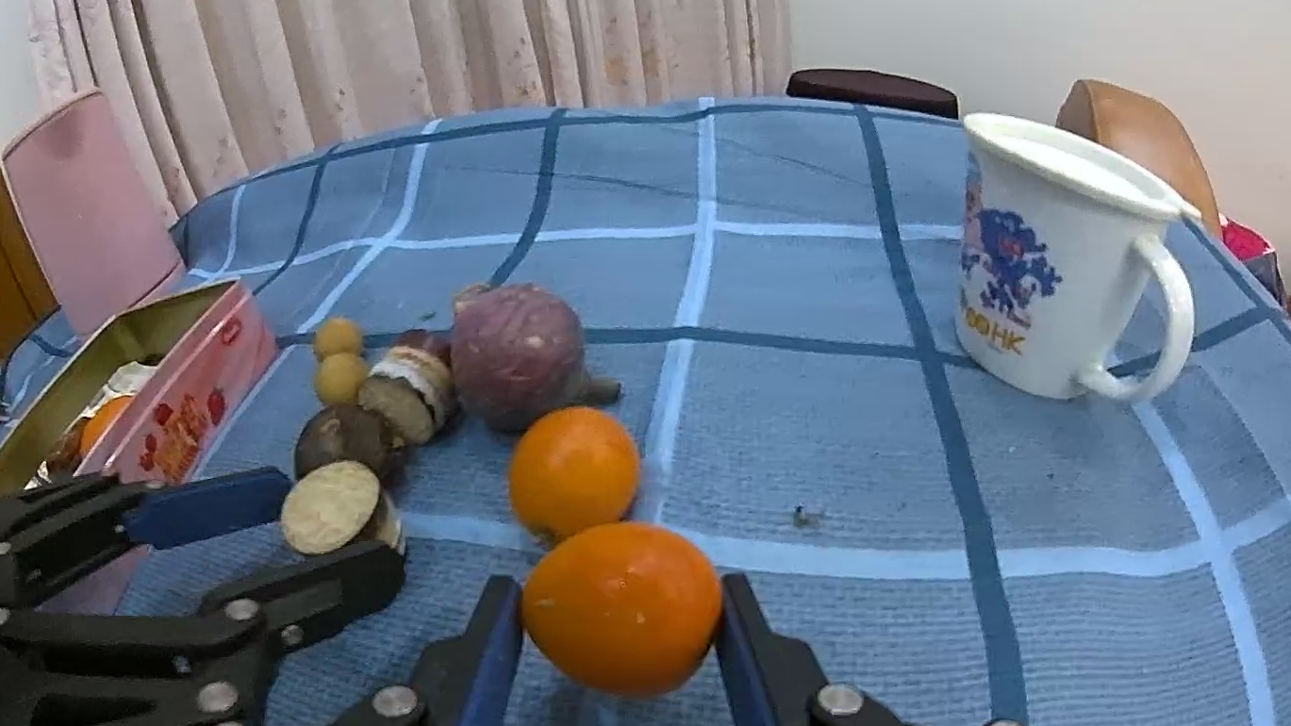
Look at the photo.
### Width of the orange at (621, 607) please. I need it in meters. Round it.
approx. 0.04 m

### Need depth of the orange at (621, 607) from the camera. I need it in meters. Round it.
approx. 0.10 m

